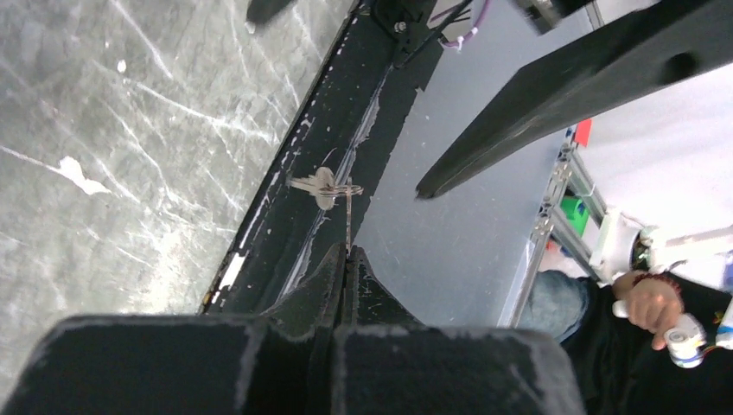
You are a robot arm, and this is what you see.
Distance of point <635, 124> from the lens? roughly 123.1 centimeters
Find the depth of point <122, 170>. roughly 27.2 centimeters
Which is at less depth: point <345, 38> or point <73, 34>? point <73, 34>
